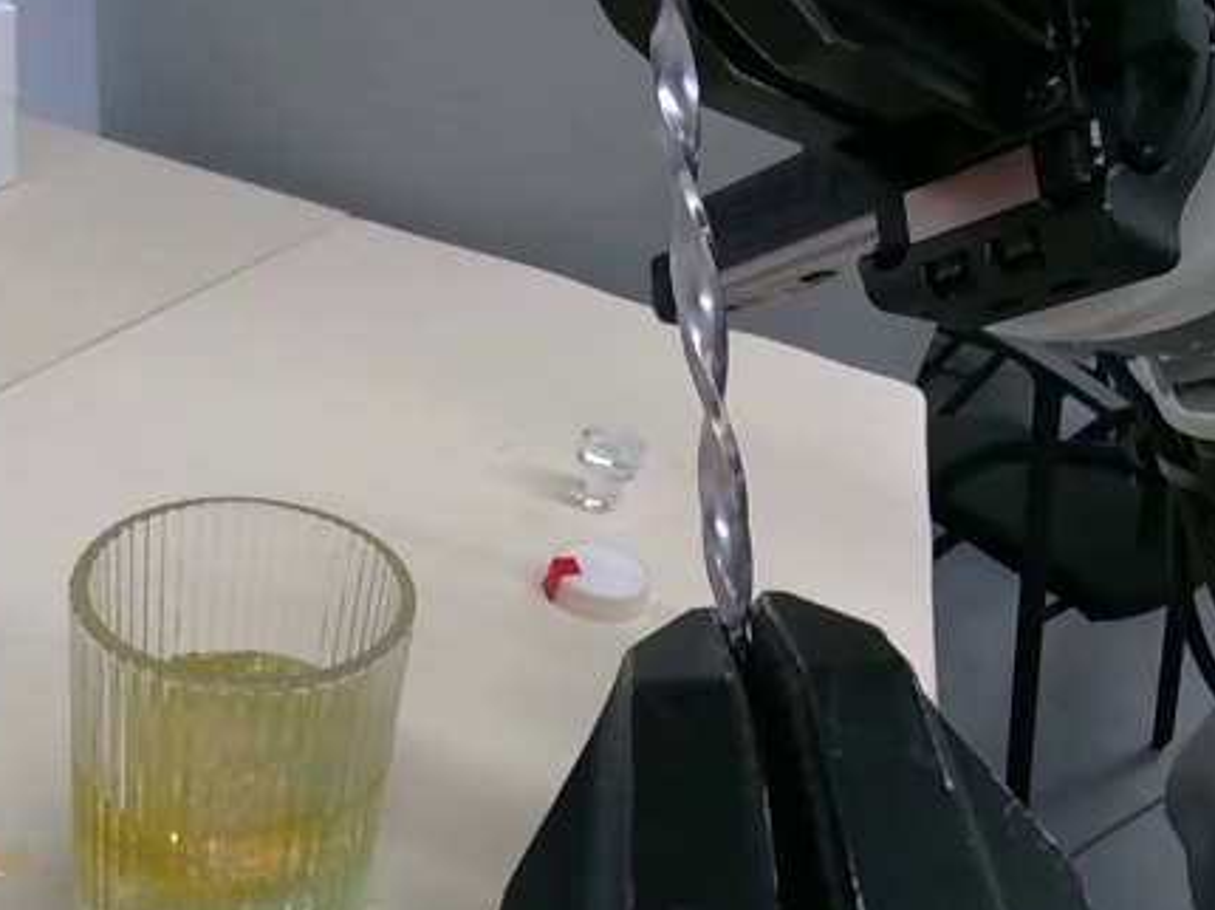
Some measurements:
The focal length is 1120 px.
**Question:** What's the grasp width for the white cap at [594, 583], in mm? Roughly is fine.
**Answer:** roughly 38 mm

